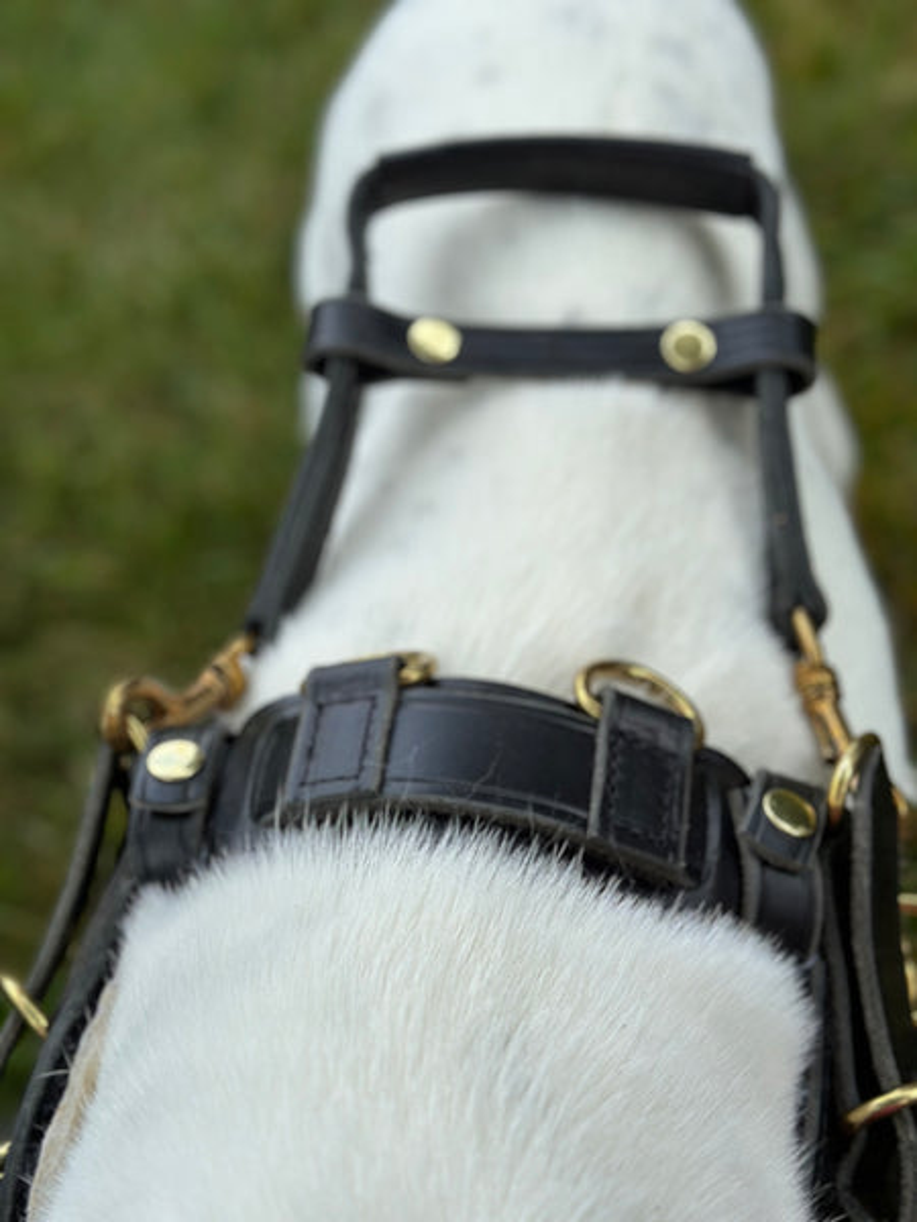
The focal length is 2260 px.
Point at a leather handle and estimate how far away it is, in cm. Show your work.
Position in the image: (573, 178)
Edge pixels: (357, 182), (773, 190)
Span in the image = √((773 − 357)² + (190 − 182)²) = 416 px
Physical span ≈ 15.2 cm
Depth = focal length × physical span / span in the image = 2260 × 15.2 / 416 = 82.6 cm
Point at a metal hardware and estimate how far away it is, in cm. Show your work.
Position in the image: (820, 691)
Edge pixels: (797, 607), (836, 760)
Span in the image = √((836 − 797)² + (760 − 607)²) = 158 px
Physical span ≈ 4.8 cm
Depth = focal length × physical span / span in the image = 2260 × 4.8 / 158 = 68.7 cm
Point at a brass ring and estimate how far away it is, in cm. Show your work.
Position in the image: (640, 683)
Edge pixels: (577, 675), (699, 713)
Span in the image = √((699 − 577)² + (713 − 675)²) = 128 px
Physical span ≈ 3.8 cm
Depth = focal length × physical span / span in the image = 2260 × 3.8 / 128 = 67.1 cm
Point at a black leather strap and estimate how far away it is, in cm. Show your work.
Position in the image: (512, 781)
Edge pixels: (247, 728), (814, 862)
Span in the image = √((814 − 247)² + (862 − 728)²) = 583 px
Physical span ≈ 16.2 cm
Depth = focal length × physical span / span in the image = 2260 × 16.2 / 583 = 62.8 cm
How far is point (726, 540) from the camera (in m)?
0.751
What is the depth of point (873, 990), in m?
0.634
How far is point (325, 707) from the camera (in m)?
0.643
